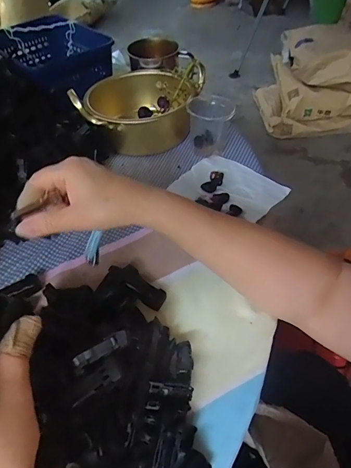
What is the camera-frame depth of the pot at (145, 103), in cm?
58.7
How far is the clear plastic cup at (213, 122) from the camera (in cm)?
55.7
